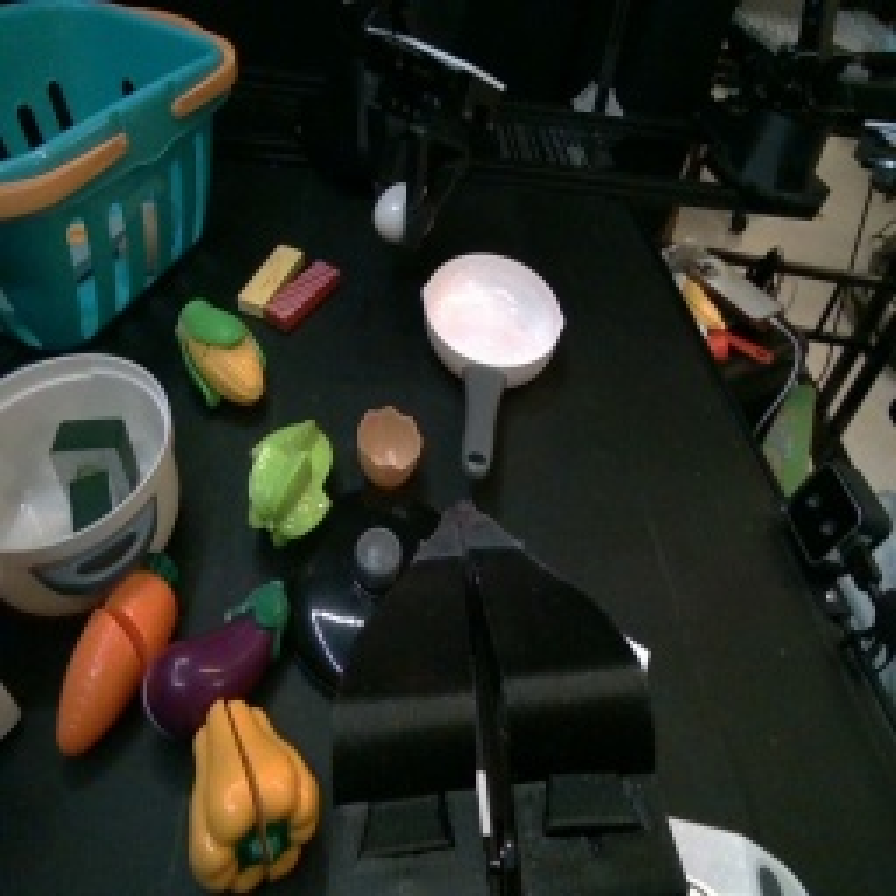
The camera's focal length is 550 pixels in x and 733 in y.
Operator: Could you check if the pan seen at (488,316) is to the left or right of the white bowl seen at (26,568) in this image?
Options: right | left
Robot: right
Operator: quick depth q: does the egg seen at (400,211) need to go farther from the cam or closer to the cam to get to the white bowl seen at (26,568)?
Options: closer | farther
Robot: closer
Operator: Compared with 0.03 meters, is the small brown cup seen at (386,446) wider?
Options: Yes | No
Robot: Yes
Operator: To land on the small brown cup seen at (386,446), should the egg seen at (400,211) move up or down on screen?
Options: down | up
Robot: down
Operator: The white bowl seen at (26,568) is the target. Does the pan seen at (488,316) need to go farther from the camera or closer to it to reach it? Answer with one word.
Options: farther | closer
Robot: closer
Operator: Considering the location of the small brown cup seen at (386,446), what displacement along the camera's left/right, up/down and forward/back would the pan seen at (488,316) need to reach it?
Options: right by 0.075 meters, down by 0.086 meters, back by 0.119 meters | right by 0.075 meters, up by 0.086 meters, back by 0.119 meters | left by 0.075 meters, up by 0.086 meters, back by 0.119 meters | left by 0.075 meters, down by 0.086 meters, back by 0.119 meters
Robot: left by 0.075 meters, down by 0.086 meters, back by 0.119 meters
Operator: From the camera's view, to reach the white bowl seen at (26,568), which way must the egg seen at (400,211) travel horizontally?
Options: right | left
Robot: left
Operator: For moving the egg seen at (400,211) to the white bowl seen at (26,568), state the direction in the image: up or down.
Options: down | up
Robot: down
